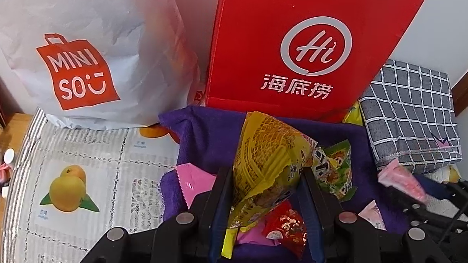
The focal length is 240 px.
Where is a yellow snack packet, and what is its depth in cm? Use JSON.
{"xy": [272, 154], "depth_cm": 10.5}
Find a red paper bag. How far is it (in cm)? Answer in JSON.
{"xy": [312, 16], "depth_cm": 22.0}
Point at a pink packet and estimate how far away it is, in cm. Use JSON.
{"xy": [393, 175], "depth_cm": 22.8}
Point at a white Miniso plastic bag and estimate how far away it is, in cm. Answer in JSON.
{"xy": [87, 20], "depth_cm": 14.0}
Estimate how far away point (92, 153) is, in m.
0.244
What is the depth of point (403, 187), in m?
0.213
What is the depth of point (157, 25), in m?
0.197
